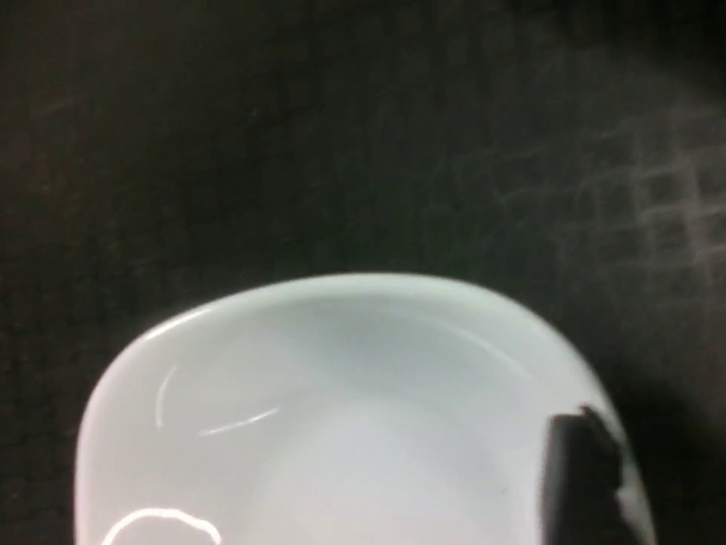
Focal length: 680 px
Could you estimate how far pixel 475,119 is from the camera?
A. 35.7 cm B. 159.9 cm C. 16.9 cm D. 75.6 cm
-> C
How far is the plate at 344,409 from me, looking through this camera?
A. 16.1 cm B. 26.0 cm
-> A
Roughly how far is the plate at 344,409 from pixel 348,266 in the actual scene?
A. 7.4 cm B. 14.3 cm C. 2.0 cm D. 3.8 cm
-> D
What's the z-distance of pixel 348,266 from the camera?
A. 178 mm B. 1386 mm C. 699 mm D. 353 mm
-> A
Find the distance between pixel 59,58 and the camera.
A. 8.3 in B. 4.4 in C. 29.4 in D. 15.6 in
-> A
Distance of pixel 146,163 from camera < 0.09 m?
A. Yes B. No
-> B
